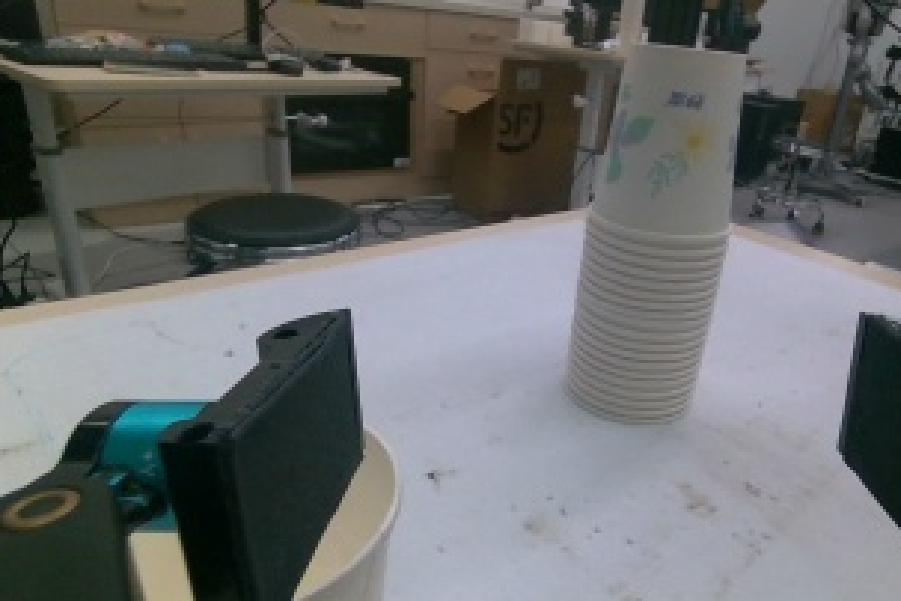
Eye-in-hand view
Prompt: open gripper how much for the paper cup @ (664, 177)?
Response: Maybe 5.6 cm.

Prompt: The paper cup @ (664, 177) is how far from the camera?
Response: Around 28.6 cm.

